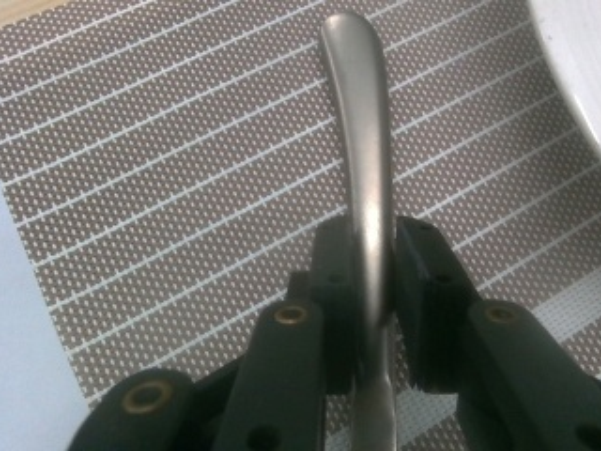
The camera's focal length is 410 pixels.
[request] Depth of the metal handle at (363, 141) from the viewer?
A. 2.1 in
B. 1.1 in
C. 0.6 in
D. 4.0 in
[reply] D
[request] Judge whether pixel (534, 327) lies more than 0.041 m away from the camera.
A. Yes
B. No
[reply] A
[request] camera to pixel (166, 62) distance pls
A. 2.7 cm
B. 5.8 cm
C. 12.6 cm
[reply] C
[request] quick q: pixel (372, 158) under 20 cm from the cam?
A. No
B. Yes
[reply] B
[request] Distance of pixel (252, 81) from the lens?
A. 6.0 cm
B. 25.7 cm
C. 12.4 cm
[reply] C
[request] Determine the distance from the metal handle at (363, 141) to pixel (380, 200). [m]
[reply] 0.017 m
